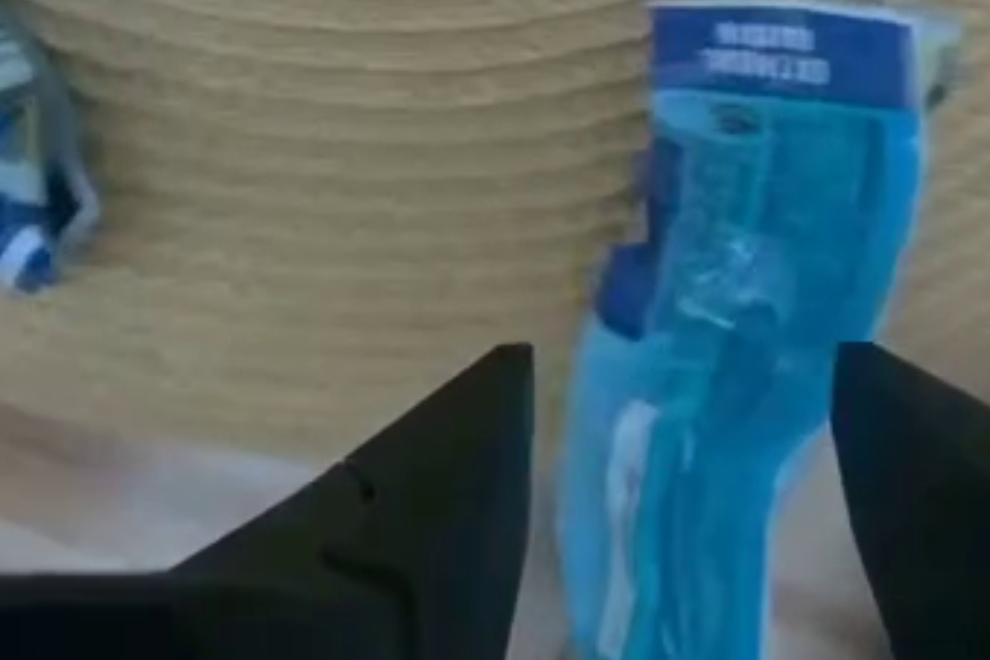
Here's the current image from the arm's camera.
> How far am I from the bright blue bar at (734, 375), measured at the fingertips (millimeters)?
About 16 mm
